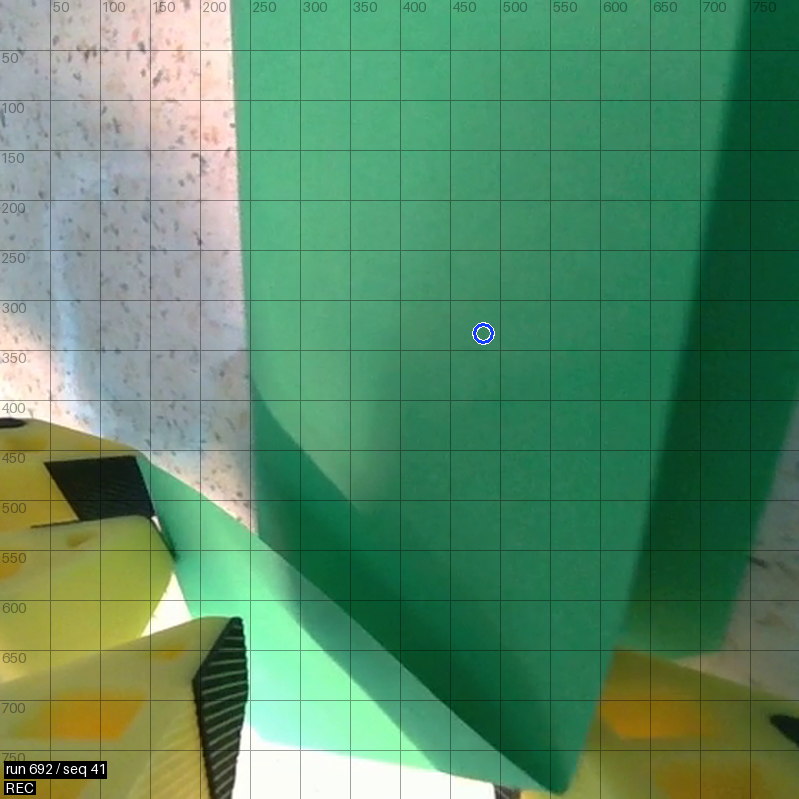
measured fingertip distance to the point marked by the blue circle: 5 cm
